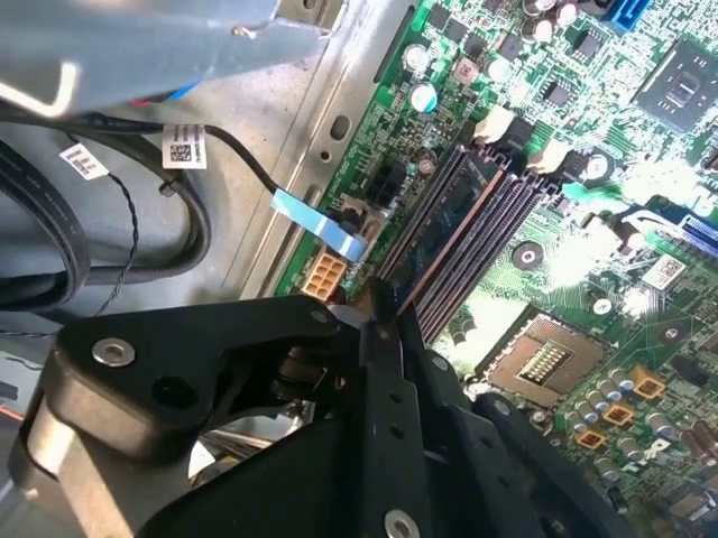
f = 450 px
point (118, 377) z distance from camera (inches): 2.5
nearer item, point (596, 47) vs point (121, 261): point (596, 47)
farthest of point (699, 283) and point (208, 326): point (699, 283)
